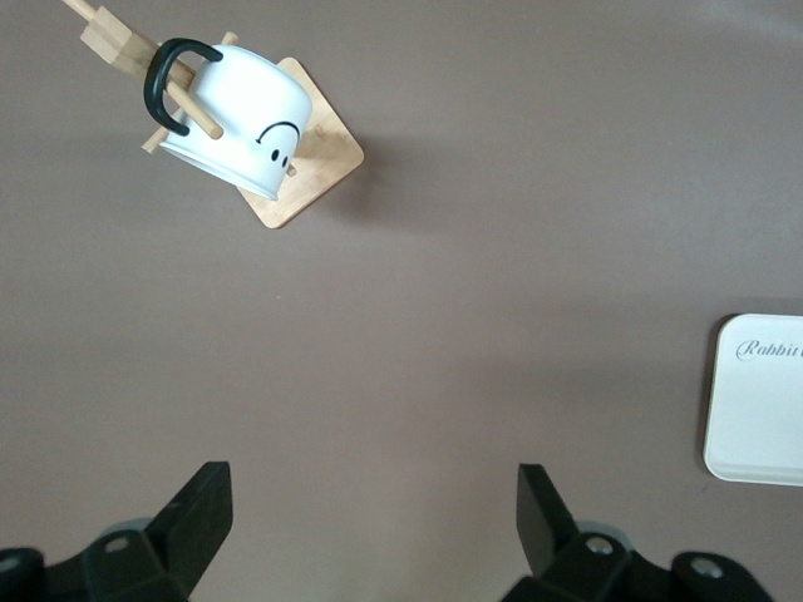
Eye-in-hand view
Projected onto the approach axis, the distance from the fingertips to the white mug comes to 0.20 meters.
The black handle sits 0.32 meters from the gripper's fingertips.
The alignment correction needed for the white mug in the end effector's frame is 0.09 meters left and 0.19 meters up.
